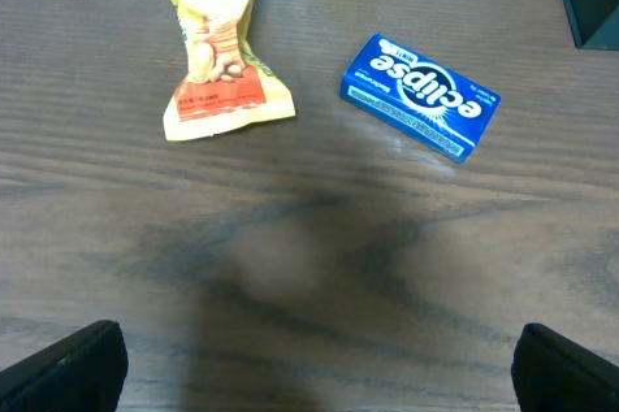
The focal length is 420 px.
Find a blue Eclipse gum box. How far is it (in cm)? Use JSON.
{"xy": [405, 89], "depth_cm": 21.6}
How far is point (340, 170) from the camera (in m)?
0.222
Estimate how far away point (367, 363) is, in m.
0.186
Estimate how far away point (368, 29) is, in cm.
26.0
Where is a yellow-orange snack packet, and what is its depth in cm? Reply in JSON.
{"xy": [230, 92], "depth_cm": 21.0}
